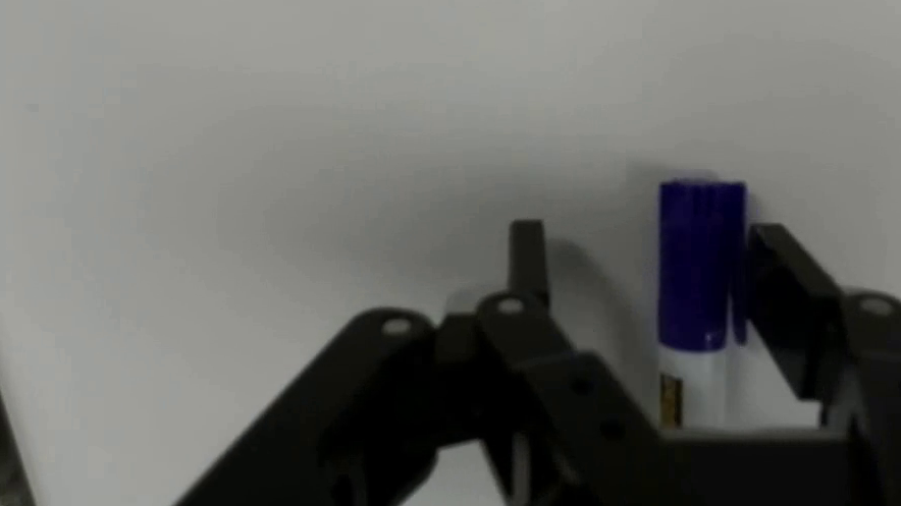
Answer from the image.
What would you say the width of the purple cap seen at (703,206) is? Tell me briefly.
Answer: About 18mm.
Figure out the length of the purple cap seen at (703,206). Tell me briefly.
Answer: Around 38mm long.
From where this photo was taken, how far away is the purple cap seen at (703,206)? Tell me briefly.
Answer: Maybe 163mm.
